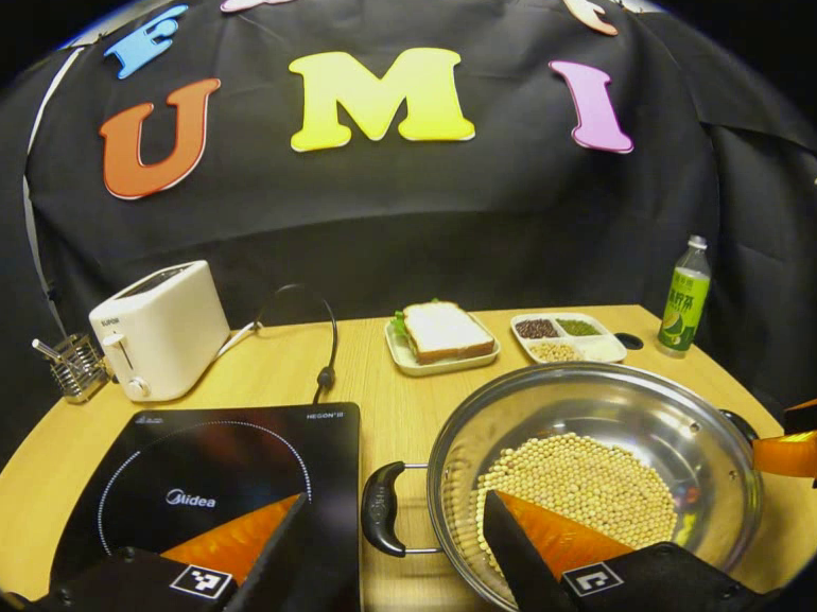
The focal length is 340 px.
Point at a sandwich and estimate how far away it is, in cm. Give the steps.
Position in the image: (446, 336)
Endpoints: (404, 335), (481, 325)
Size in pixels = sqrt((481 - 404)**2 + (335 - 325)**2) = 78 px
Real size ~ 10.4 cm
Depth = focal length * real size / size in pixels = 340 * 10.4 / 78 = 45.3 cm
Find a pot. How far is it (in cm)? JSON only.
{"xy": [611, 402], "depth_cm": 27.1}
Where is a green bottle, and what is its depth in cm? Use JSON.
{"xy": [687, 296], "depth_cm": 33.2}
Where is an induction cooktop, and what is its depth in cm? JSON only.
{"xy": [201, 466], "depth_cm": 22.9}
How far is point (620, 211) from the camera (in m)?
0.557
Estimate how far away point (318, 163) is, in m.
0.497
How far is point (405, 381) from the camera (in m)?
0.409
